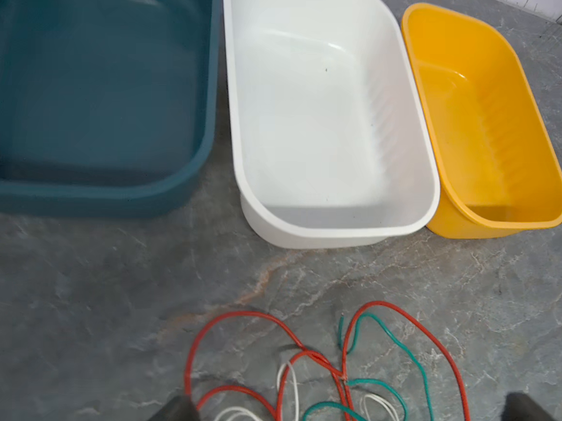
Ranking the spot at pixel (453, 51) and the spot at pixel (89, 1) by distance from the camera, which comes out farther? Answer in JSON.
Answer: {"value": "spot at pixel (453, 51)"}
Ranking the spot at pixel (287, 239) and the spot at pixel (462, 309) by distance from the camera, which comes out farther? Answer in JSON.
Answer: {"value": "spot at pixel (462, 309)"}
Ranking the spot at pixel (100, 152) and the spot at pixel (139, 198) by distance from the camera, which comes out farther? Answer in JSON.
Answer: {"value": "spot at pixel (100, 152)"}
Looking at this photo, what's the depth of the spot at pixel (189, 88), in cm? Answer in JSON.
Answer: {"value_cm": 30.9}
